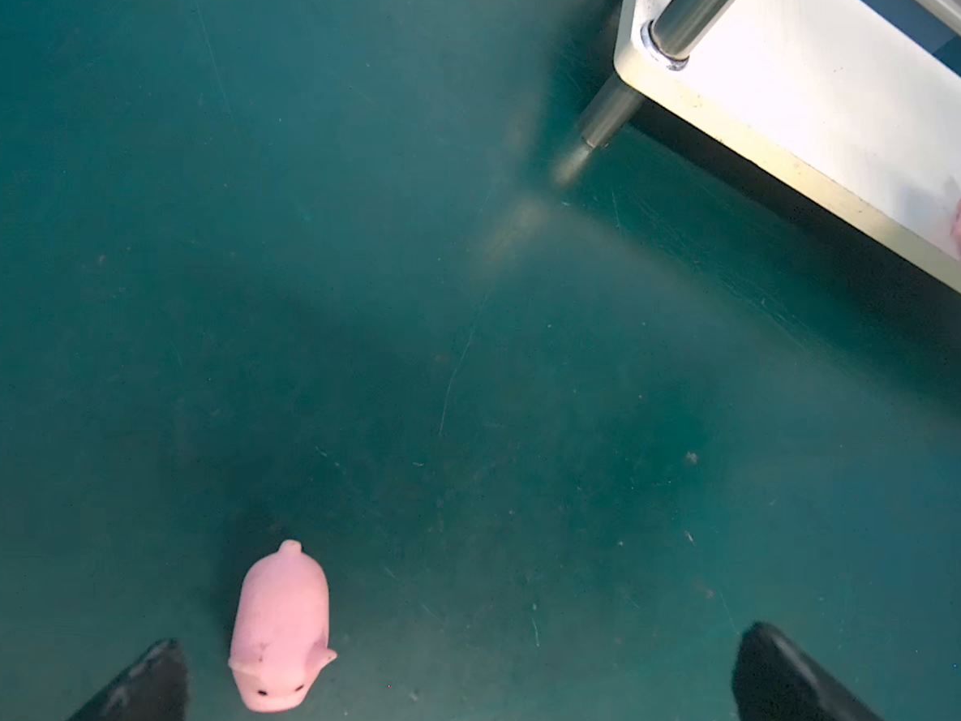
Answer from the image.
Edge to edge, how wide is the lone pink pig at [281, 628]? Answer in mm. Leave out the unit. 30
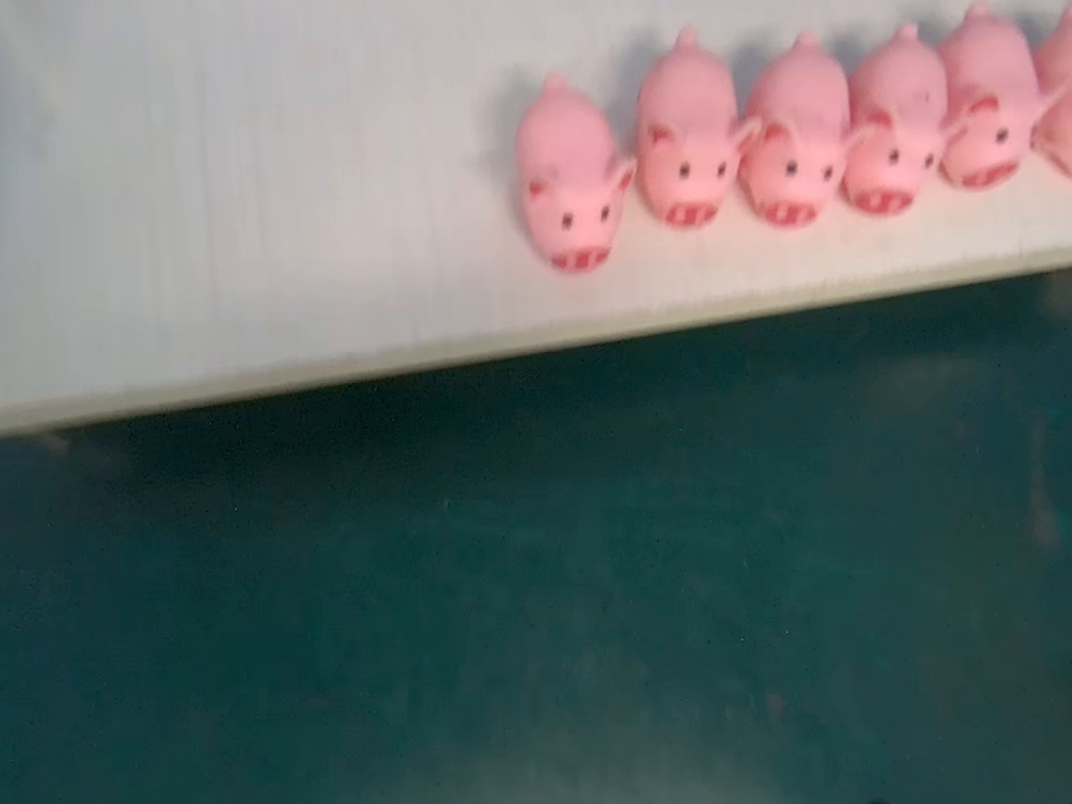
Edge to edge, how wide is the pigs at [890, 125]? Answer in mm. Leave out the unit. 28
